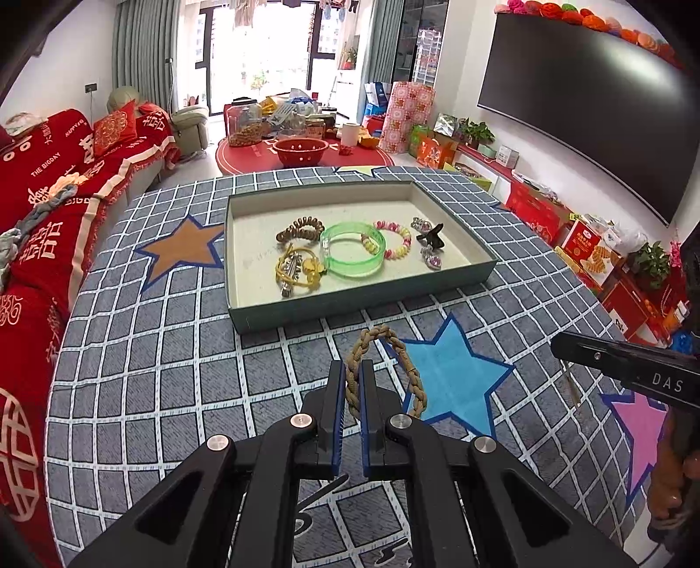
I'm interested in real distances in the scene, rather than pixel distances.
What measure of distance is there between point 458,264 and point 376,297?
0.139 m

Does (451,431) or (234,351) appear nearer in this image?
(451,431)

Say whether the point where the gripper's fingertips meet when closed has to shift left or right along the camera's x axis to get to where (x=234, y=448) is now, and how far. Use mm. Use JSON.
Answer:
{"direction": "left", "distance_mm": 35}

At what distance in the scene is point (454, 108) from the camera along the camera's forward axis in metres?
2.126

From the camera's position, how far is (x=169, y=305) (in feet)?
0.753

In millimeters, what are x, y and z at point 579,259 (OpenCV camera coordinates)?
(1195, -211, 1044)

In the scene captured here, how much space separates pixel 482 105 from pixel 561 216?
129.7cm

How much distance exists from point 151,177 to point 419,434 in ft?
6.853

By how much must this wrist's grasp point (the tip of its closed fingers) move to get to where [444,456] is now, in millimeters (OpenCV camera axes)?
(25, 9, -68)

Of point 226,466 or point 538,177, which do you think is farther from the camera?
point 538,177

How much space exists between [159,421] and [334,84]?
4990 millimetres

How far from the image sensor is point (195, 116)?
1.624m

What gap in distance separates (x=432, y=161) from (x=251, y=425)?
246.5cm

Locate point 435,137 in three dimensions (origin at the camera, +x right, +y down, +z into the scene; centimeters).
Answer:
(77.9, -152.8, 214.2)

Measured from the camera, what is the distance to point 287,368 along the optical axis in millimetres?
204

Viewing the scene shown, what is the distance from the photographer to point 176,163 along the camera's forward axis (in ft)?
6.189

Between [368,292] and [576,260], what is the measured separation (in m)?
1.450

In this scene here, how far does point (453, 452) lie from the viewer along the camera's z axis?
6.7 cm

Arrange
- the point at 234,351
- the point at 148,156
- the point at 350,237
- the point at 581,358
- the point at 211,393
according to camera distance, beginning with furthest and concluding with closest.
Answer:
the point at 148,156
the point at 350,237
the point at 234,351
the point at 211,393
the point at 581,358

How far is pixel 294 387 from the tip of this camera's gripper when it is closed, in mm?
84

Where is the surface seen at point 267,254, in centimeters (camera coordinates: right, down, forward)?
(-9.7, -5.0, 29.0)

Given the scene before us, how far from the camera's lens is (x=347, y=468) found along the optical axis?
157mm

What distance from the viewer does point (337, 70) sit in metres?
3.281

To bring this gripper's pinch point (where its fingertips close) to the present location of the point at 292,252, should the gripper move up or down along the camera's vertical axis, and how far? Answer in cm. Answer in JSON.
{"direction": "up", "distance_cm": 8.5}

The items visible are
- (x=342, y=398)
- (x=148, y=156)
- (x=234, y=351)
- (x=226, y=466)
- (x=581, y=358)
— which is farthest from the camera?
(x=148, y=156)

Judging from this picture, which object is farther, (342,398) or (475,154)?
(475,154)

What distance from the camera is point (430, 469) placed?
0.057 m
